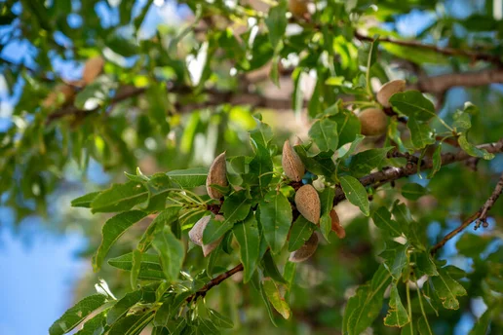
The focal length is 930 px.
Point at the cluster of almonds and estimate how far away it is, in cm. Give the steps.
Position in the image: (300, 201)
Opposite edges: (211, 197), (335, 212)
Size in the image = sqrt((335 - 211)^2 + (212 - 197)^2) = 125 px
True size ≈ 8.9 cm
Depth = focal length * true size / size in the image = 930 * 8.9 / 125 = 66.2 cm
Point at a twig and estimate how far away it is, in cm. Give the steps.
Position in the image: (436, 49)
Opposite edges: (354, 35), (502, 62)
Size in the image = sqrt((502 - 354)^2 + (62 - 35)^2) = 150 px
True size ≈ 15.9 cm
Depth = focal length * true size / size in the image = 930 * 15.9 / 150 = 98.6 cm
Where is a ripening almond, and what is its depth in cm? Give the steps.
Position in the image: (216, 176)
Opposite edges: (212, 198), (224, 151)
Size in the image = sqrt((224 - 212)^2 + (198 - 151)^2) = 49 px
True size ≈ 3.3 cm
Depth = focal length * true size / size in the image = 930 * 3.3 / 49 = 62.6 cm
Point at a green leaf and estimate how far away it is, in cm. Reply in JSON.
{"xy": [364, 310], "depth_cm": 73.2}
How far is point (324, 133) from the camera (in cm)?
70.5
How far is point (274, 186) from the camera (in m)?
0.673
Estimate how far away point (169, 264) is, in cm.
60.6
